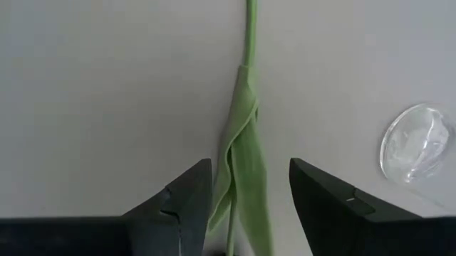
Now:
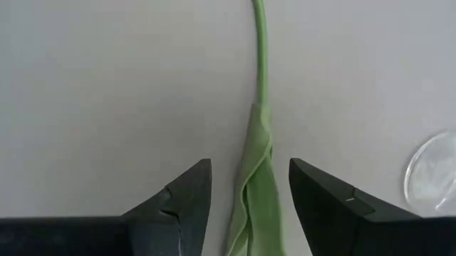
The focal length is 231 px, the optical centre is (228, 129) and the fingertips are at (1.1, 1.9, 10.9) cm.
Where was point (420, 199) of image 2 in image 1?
[394, 167]
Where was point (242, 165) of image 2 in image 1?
[227, 126]
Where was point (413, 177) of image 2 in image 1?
[388, 146]
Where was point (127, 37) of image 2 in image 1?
out of view
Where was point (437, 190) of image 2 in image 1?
[409, 158]
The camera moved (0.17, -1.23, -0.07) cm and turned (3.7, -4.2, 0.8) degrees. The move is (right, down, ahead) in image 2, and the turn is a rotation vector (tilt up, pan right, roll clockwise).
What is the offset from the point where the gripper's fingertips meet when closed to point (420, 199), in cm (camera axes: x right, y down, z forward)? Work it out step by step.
In image 1: (394, 167)
Lens distortion: small
Corrected for the turn = (394, 167) rotated by (-3.7, 4.2, -0.8) degrees = (424, 183)
Disparity in y = 183 - 199 = -16 px
Pixels from centre = 183 - 129 = 54 px
Depth = (focal length × move down - pixels from centre × move ahead) / disparity = (231 × (-1.23) - 54 × (-0.07)) / (-16) = (-284.13 - (-3.78)) / (-16) = -280.35 / (-16) = 17.5 cm
Right of the camera ≈ 14.7 cm
Down from the camera ≈ 5.4 cm
Offset = (right, down, depth) - fingertips = (14.7, 5.4, 17.5) - (1.1, 1.9, 10.9) = (13.6, 3.5, 6.6) cm
Between the fingers? no
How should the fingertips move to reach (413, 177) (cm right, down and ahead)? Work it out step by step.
In image 1: (388, 146)
Lens distortion: small
Corrected for the turn = (388, 146) rotated by (-3.7, 4.2, -0.8) degrees = (416, 160)
Disparity in y = 160 - 177 = -17 px
Pixels from centre = 160 - 129 = 31 px
Depth = (focal length × move down - pixels from centre × move ahead) / disparity = (231 × (-1.23) - 31 × (-0.07)) / (-17) = (-284.13 - (-2.17)) / (-17) = -281.96 / (-17) = 16.6 cm
Right of the camera = (x - centre x) × depth / focal length = (413 - 228) × 16.6 / 231 = 13.3 cm
Down from the camera = (y - centre y) × depth / focal length = (177 - 129) × 16.6 / 231 = 3.4 cm
Offset = (right, down, depth) - fingertips = (13.3, 3.4, 16.6) - (1.1, 1.9, 10.9) = (12.2, 1.5, 5.7) cm
Between the fingers? no
